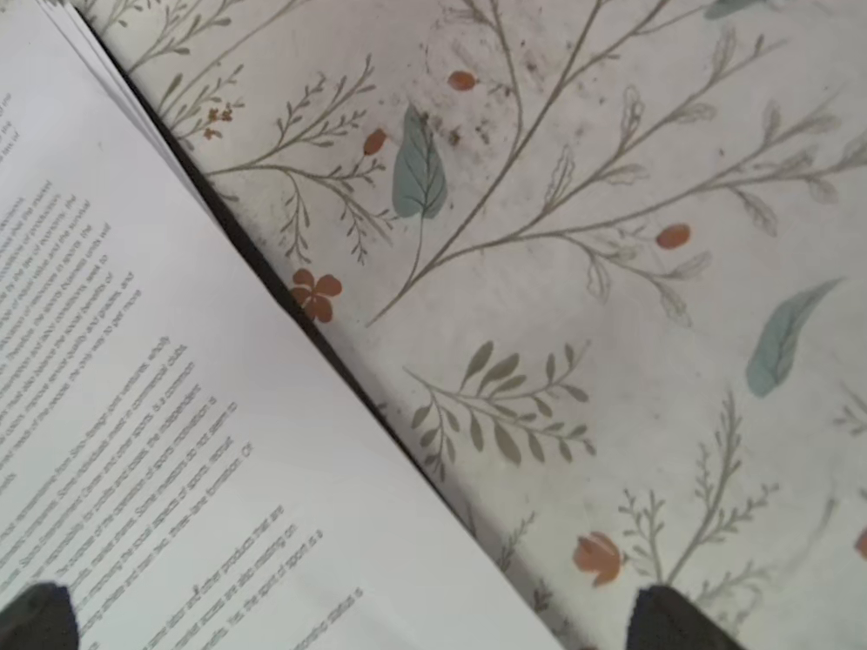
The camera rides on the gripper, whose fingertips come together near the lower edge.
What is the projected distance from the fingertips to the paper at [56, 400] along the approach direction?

The paper at [56, 400] is 11.0 centimeters ahead.

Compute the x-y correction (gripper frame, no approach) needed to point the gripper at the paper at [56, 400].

You'd move 10.6 centimeters to the left and 4.1 centimeters down.

